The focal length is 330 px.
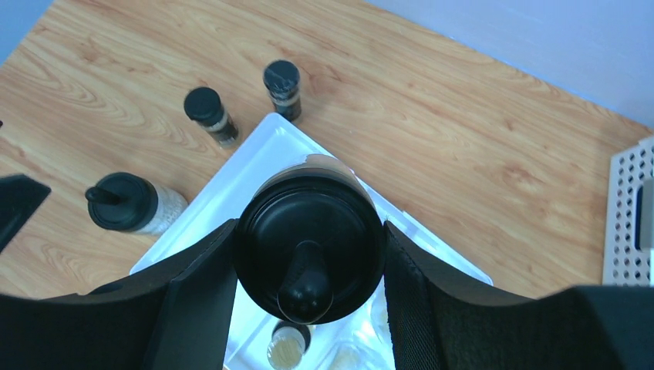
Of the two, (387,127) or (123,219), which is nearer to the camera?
(123,219)

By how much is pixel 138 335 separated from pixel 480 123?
0.490 metres

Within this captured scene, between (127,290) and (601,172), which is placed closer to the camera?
(127,290)

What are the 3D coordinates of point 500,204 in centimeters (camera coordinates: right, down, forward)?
(23.6, 2.9, 44.2)

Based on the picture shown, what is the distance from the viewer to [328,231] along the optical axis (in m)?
0.128

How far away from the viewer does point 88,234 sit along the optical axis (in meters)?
0.439

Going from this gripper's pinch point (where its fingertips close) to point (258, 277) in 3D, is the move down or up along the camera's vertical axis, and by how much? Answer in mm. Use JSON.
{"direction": "down", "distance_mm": 18}

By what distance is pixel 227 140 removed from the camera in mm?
439

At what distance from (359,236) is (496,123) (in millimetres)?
422

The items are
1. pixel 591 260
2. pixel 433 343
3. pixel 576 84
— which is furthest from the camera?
pixel 576 84

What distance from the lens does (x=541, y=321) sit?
0.040 metres

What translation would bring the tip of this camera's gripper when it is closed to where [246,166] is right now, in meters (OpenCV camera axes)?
(-0.100, -0.042, 0.306)

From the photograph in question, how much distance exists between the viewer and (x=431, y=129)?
0.466 meters

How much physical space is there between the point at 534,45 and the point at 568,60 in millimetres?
47

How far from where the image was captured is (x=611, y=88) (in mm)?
436

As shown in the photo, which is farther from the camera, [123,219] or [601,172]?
[601,172]

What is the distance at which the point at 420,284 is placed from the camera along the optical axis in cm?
8.1

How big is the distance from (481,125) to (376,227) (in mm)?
404

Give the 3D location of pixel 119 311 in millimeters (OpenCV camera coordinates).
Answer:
(-37, 23, 60)

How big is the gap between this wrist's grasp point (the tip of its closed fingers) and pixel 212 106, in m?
0.265

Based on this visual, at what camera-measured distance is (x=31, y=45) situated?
0.500 meters

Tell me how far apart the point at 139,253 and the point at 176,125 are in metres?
0.182

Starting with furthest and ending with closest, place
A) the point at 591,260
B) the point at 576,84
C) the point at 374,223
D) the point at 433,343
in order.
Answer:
the point at 576,84 > the point at 591,260 > the point at 374,223 > the point at 433,343

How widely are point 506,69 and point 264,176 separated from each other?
384mm

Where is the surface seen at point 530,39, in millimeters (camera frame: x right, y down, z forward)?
(271, -188, 431)

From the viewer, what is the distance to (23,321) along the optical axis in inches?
1.78

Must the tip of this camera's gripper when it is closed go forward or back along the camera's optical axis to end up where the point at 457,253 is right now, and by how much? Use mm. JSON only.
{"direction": "forward", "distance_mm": 241}
